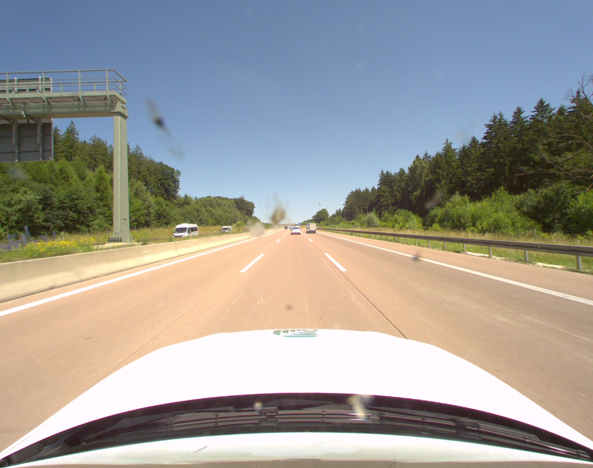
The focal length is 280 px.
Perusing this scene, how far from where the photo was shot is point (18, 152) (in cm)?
1298

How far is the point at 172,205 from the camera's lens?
78122 millimetres

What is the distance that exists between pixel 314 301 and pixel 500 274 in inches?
239

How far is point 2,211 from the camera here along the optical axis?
108ft

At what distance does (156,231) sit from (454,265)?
209ft

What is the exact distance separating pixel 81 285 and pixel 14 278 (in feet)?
4.54

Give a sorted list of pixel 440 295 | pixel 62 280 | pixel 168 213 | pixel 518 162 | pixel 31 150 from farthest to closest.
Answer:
1. pixel 168 213
2. pixel 518 162
3. pixel 31 150
4. pixel 62 280
5. pixel 440 295

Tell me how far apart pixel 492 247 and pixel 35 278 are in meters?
19.4

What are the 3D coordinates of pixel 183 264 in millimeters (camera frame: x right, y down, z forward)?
(-4754, 1257, 11593)

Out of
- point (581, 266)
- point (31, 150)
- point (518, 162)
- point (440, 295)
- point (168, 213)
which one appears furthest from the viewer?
point (168, 213)

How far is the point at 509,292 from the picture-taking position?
6.11 metres

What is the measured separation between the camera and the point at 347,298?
19.2 feet

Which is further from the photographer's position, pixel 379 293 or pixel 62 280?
pixel 62 280

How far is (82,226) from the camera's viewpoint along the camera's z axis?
44.9m

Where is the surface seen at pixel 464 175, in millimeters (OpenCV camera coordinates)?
(46796, -16235, 78300)

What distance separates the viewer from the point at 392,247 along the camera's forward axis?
18151 mm

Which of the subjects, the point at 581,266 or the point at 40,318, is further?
the point at 581,266

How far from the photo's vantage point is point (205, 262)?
40.5ft

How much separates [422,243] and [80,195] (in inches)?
2016

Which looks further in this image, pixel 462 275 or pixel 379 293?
pixel 462 275

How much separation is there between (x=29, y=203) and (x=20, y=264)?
38.4m

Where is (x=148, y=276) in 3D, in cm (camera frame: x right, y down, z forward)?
(-478, 134, 893)

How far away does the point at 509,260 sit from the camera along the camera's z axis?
36.4 ft
